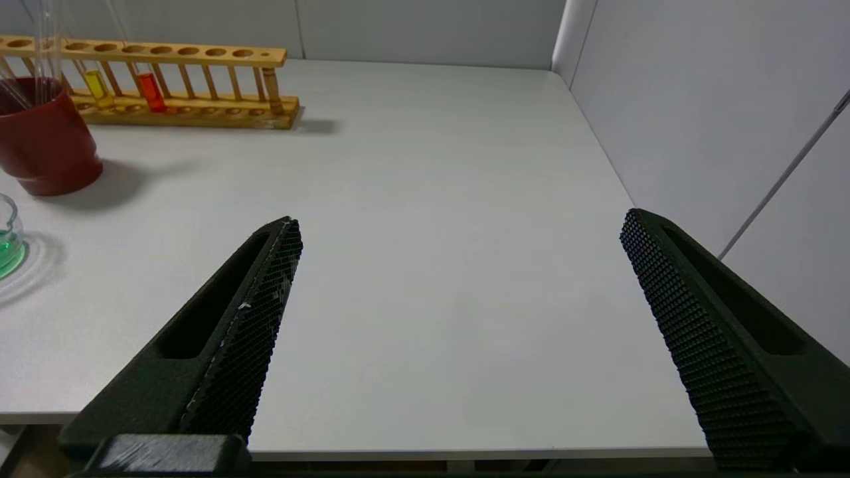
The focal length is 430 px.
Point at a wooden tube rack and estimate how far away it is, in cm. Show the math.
Position in the image: (263, 110)
Edge pixels: (178, 125), (181, 43)
Apparent span = √((181 - 178)² + (125 - 43)²) = 82 px
Actual span ≈ 9.3 cm
Distance = focal length × actual span / apparent span = 430 × 9.3 / 82 = 48.8 cm
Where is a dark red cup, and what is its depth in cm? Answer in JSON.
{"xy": [48, 157], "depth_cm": 39.4}
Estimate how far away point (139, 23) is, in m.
0.644
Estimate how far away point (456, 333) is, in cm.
33.0
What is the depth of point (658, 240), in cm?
10.6
